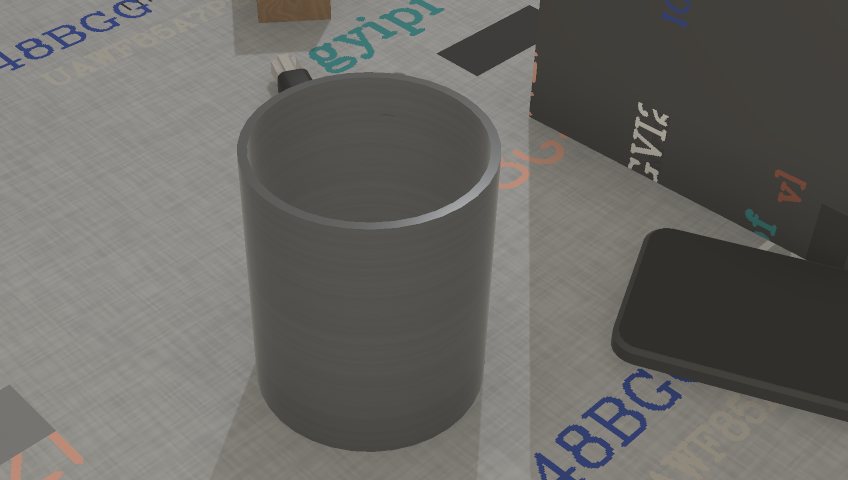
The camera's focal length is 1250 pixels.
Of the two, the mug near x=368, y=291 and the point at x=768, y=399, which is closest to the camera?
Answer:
the mug near x=368, y=291
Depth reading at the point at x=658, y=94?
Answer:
486mm
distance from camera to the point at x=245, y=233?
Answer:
376mm
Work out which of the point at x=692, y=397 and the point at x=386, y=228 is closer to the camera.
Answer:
the point at x=386, y=228
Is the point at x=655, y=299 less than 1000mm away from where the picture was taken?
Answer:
yep
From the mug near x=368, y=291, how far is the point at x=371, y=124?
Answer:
75mm
